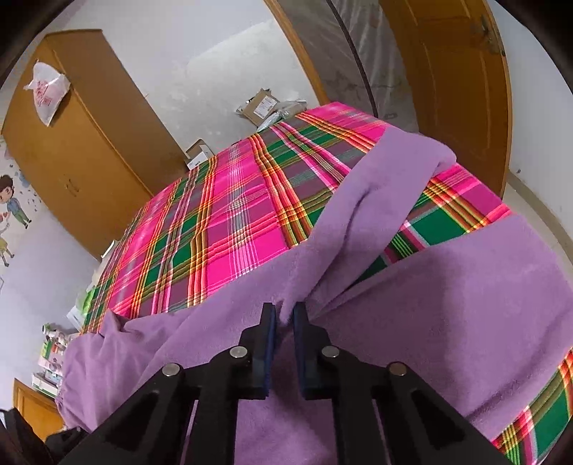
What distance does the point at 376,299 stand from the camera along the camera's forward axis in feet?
0.448

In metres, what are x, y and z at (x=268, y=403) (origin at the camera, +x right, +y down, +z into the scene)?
(-0.011, 0.101, 0.119)

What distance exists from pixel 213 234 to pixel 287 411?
0.776 feet

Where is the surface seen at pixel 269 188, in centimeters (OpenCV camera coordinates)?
(-2.1, -8.9, 30.4)

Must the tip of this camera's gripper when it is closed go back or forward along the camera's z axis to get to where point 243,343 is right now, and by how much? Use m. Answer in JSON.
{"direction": "back", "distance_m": 0.039}

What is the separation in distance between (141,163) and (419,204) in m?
1.184

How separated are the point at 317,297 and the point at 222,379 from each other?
0.092m

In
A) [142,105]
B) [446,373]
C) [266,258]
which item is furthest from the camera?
[142,105]

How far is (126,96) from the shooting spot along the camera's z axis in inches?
30.94

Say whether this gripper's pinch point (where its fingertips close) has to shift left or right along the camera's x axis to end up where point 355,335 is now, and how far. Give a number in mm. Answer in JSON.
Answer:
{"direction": "right", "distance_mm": 45}

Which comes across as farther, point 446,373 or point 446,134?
point 446,134

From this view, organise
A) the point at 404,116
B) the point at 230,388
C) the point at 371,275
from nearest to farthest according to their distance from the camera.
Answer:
1. the point at 230,388
2. the point at 371,275
3. the point at 404,116

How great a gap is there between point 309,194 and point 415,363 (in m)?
0.209

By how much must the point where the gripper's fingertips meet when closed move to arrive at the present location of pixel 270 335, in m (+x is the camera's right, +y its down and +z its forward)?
(-0.008, 0.003, -0.033)

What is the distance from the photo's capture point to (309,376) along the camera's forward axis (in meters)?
0.072

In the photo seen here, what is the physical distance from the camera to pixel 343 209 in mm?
175

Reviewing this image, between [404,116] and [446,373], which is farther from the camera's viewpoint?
[404,116]

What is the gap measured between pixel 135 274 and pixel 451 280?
1.495 ft

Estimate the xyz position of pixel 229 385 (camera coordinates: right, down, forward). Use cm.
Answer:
(-1.9, 4.6, 6.2)

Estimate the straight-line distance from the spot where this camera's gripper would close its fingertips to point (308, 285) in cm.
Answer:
2.4

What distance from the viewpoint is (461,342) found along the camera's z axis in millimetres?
98

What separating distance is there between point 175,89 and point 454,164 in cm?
150.6

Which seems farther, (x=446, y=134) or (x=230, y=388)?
(x=446, y=134)

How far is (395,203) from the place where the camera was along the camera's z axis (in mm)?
175

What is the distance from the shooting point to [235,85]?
1031 millimetres

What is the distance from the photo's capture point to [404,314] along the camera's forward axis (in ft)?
0.410

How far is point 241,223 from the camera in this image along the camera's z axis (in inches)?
10.96
